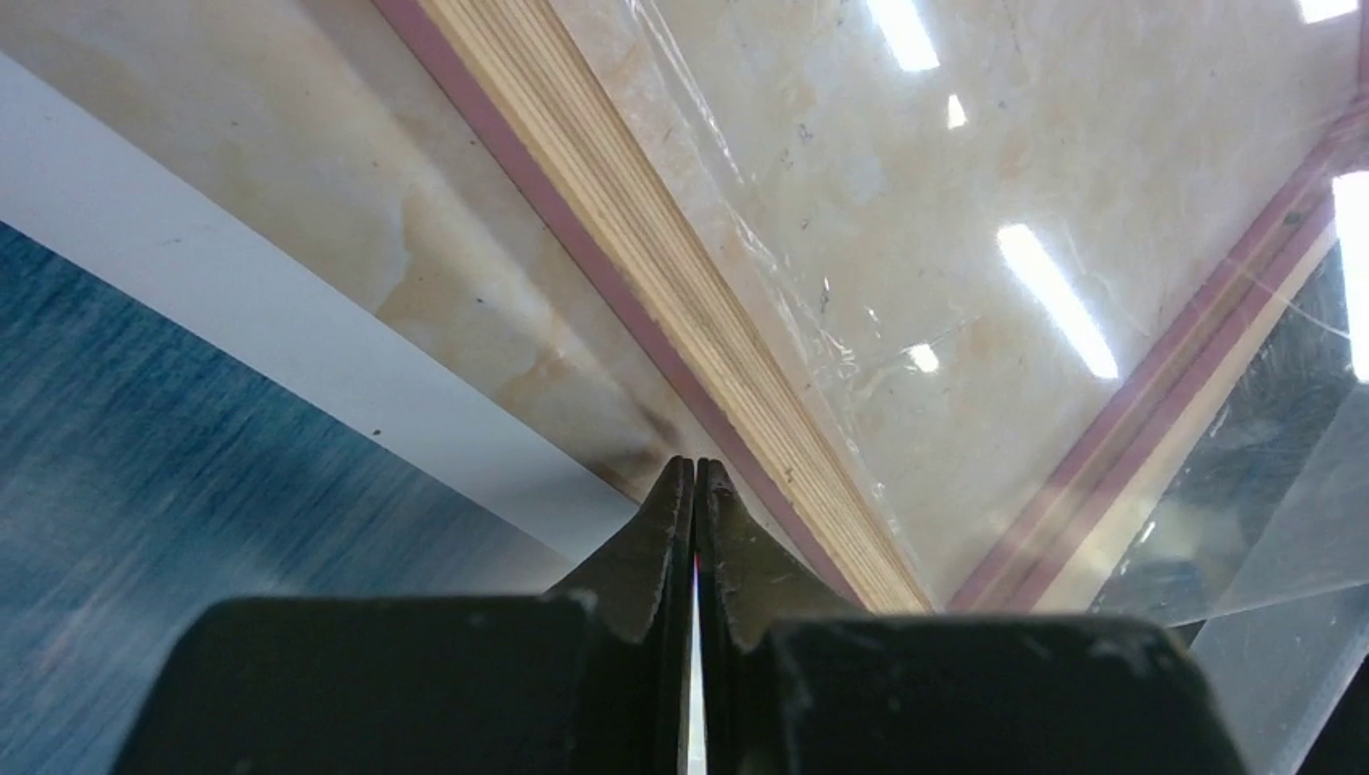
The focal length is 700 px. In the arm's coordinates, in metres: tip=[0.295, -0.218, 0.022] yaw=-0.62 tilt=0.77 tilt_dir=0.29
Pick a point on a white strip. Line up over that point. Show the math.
White strip: at (92, 197)
Going straight down, the gripper lands at: (677, 465)
Offset right in the picture ~ -0.090 m
Offset up in the picture ~ 0.059 m
Picture right, in the arm's axes = (cos(yaw), sin(yaw)) = (cos(-0.62), sin(-0.62)) = (0.814, -0.581)
Picture up, in the arm's axes = (-sin(yaw), cos(yaw)) = (0.581, 0.814)
Move = offset right * picture right + offset up * picture up = -0.090 * (0.814, -0.581) + 0.059 * (0.581, 0.814) = (-0.039, 0.100) m
Goal = tip + move = (0.295, -0.218) + (-0.039, 0.100) = (0.256, -0.118) m
Distance to move = sqrt((-0.039)**2 + 0.100**2) = 0.107 m
Lined up already (within 0.02 m)? 0.107 >= 0.02, so no
